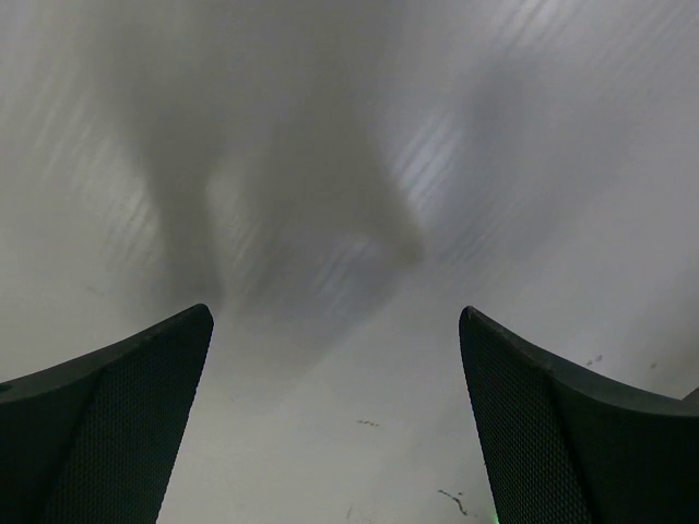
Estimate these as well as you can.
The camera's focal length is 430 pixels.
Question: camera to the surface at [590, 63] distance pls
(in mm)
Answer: 139 millimeters

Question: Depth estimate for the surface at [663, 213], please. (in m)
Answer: 0.176 meters

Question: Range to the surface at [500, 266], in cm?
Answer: 17.6 centimeters

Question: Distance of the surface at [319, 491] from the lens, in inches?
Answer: 9.2 inches

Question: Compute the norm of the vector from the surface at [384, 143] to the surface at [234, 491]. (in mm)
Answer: 190 millimeters

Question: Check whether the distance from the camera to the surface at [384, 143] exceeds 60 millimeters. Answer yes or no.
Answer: Yes

